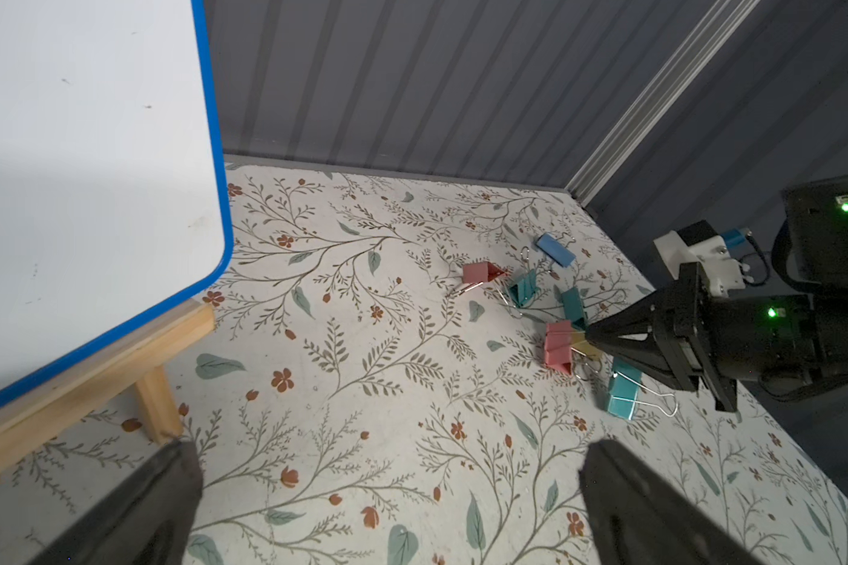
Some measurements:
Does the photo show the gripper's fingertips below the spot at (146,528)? no
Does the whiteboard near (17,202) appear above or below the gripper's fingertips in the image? above
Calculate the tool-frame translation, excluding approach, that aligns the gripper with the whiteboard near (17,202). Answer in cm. 12.8 left / 3.2 up
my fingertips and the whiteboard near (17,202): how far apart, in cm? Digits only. 14.9
